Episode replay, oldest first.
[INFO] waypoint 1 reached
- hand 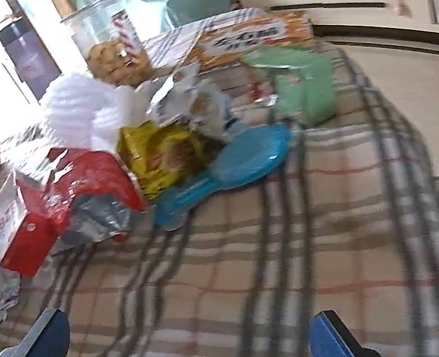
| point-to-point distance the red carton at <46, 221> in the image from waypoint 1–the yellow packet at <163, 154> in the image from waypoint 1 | 91 millimeters |
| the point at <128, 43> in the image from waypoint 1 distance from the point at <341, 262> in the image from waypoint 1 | 430 millimeters |
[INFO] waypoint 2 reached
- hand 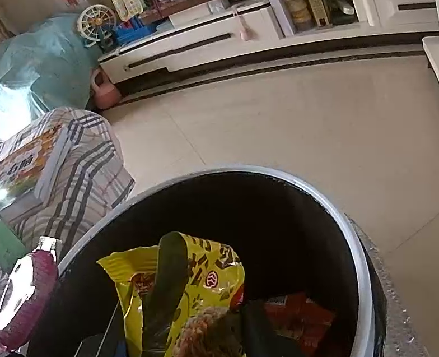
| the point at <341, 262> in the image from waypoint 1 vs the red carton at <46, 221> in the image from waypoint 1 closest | the point at <341, 262> in the image from waypoint 1 |
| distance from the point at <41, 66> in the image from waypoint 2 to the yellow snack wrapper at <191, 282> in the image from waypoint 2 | 2064 millimeters |
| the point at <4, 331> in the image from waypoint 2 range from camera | 124 millimeters |
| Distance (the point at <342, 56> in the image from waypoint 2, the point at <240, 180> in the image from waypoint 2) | 1395 millimeters |
